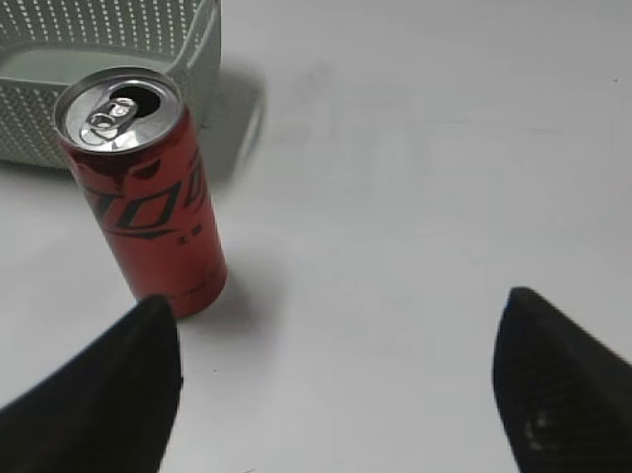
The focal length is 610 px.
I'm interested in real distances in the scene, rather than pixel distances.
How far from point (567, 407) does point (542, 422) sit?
1.0 cm

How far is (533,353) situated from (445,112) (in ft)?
1.249

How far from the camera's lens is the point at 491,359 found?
1.116 ft

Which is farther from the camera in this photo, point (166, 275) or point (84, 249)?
point (84, 249)

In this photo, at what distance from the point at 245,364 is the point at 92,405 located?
0.265 metres

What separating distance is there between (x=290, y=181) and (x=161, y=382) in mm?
318

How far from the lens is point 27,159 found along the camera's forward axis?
40.8 centimetres

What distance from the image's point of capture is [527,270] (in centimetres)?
37.4

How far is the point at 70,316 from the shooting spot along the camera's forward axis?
1.191 ft

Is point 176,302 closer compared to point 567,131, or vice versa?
point 176,302

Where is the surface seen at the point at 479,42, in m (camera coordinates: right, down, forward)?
(0.138, -0.165, 0.511)

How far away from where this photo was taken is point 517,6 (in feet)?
1.772

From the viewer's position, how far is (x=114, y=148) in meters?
0.251

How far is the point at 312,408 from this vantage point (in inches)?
12.88

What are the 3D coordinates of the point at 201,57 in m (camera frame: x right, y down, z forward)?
(-0.073, -0.114, 0.393)

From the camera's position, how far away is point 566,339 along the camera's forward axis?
97 millimetres

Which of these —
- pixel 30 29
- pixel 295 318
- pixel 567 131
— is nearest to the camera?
pixel 295 318

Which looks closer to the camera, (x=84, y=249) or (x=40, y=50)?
(x=84, y=249)

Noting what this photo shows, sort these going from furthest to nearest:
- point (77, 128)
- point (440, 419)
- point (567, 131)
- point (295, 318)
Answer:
point (567, 131) → point (295, 318) → point (440, 419) → point (77, 128)

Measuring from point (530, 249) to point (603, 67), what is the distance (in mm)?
205

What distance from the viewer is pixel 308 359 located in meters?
0.343

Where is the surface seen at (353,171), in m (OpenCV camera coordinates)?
(0.026, -0.046, 0.426)

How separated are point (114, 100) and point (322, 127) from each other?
20.8cm
